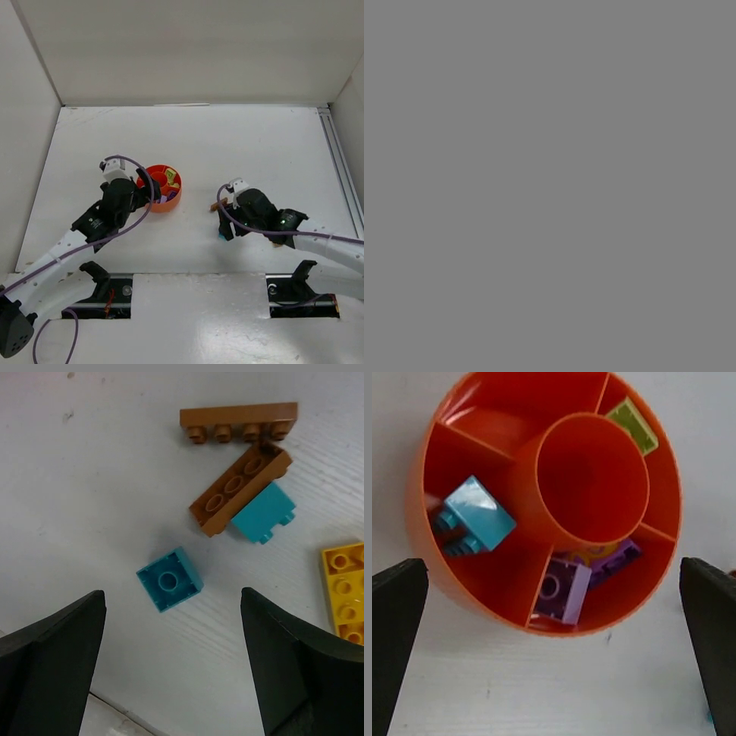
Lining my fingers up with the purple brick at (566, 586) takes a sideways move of 0.006 meters right.
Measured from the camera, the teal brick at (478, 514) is 0.195 meters away.
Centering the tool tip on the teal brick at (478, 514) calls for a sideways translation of 0.035 meters left.
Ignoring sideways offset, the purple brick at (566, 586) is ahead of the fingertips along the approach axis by 0.031 meters.
